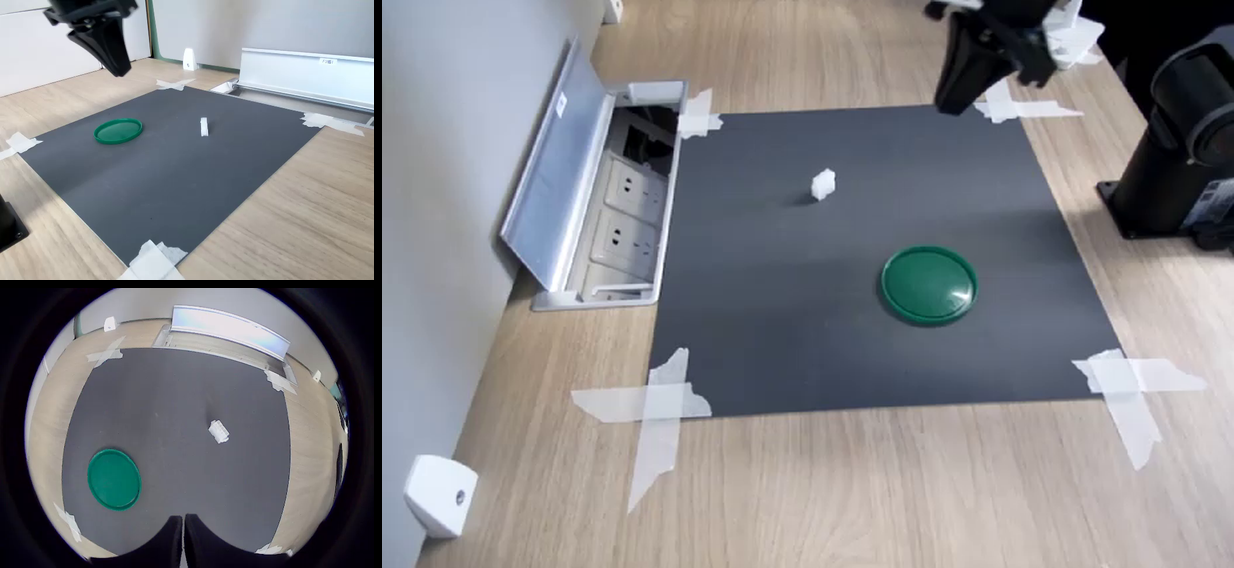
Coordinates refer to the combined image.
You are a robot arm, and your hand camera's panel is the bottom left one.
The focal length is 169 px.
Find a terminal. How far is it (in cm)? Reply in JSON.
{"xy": [219, 431], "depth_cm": 20.4}
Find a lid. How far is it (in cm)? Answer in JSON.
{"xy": [114, 479], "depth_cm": 19.0}
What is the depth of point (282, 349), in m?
0.292
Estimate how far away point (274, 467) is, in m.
0.218
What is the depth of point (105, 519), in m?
0.168
